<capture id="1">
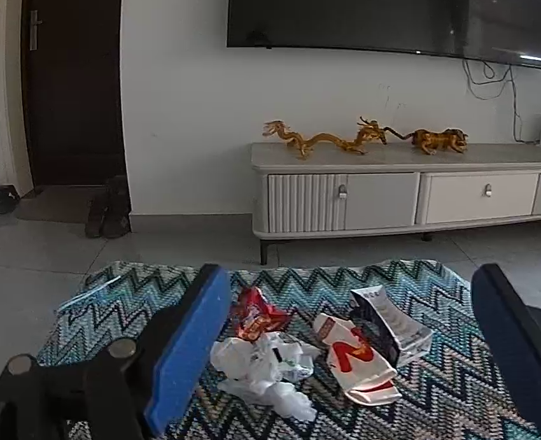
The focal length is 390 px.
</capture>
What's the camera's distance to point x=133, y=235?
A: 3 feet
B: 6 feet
B
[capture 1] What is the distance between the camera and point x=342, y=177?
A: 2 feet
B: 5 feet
B
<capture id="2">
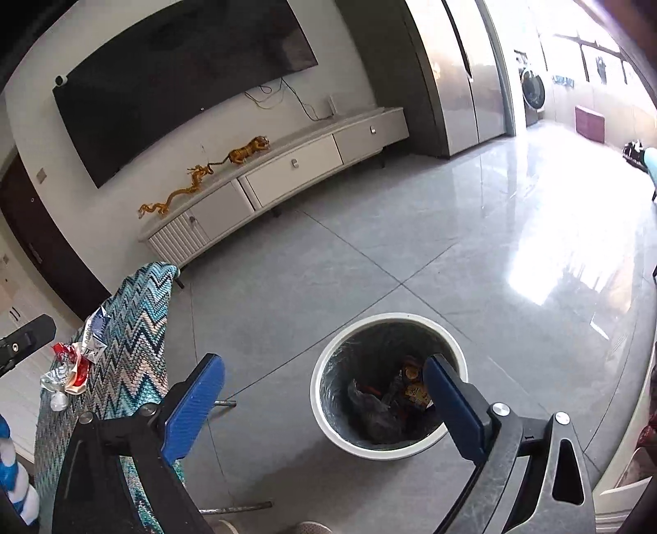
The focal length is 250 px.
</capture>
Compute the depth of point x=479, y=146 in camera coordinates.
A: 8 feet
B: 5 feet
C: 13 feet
B
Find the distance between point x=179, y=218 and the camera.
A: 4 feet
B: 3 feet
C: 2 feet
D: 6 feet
A
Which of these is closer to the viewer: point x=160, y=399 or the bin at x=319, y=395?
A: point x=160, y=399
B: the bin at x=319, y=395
A
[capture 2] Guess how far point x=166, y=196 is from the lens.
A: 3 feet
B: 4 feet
B
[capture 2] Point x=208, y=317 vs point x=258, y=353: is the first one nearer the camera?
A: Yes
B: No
B
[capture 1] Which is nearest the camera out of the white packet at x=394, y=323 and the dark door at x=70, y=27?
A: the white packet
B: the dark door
A
